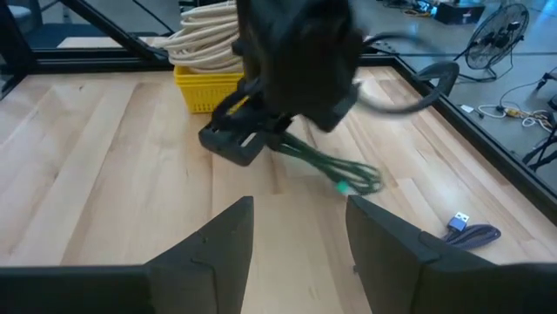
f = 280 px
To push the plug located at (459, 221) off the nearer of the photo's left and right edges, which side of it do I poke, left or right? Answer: left
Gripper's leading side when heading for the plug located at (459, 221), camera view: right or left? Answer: right
